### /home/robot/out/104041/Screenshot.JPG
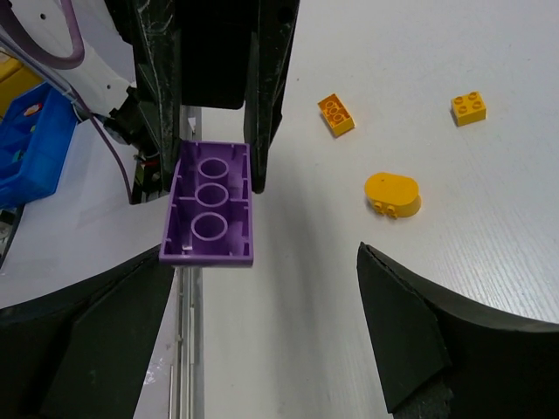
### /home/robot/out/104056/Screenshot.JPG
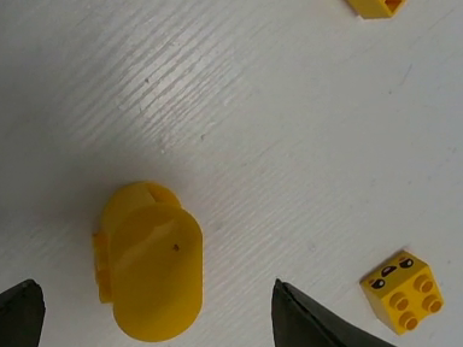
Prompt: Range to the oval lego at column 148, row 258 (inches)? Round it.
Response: 7 in

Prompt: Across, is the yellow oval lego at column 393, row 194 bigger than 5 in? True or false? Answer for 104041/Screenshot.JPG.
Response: false

